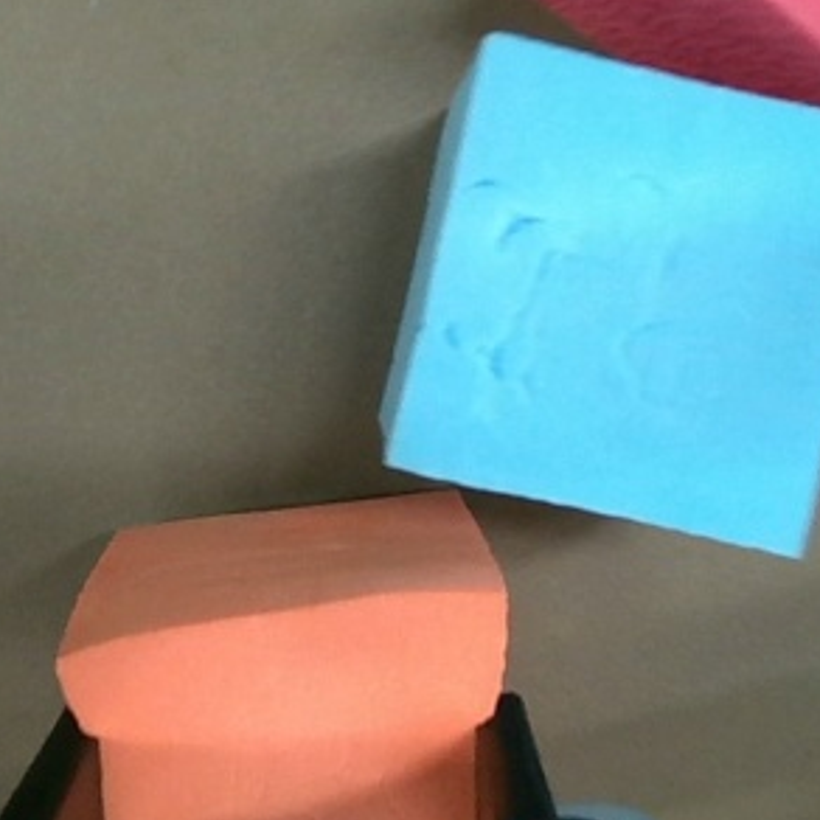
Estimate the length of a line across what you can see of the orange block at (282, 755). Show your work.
Physical size ≈ 4.9 cm
Opposite edges: (105, 755), (475, 755)
Size in pixels = 475 - 105 = 370 px
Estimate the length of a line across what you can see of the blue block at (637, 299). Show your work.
Physical size ≈ 6.0 cm
Opposite edges: (589, 510), (688, 81)
Size in pixels = √((688 - 589)² + (510 - 81)²) = 440 px
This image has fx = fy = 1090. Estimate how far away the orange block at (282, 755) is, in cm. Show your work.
Distance from the camera = focal length · physical size / size in pixels = 1090 · 4.9 / 370 = 14.4 cm
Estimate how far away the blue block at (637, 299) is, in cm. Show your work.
Distance from the camera = focal length · physical size / size in pixels = 1090 · 6.0 / 440 = 14.9 cm
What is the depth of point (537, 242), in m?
0.148
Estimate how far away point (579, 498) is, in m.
0.150
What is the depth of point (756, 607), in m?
0.209
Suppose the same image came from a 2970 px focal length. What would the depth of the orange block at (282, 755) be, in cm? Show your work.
Distance from the camera = focal length · physical size / size in pixels = 2970 · 4.9 / 370 = 39.3 cm
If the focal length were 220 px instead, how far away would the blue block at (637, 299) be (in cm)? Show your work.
Distance from the camera = focal length · physical size / size in pixels = 220 · 6.0 / 440 = 3.0 cm
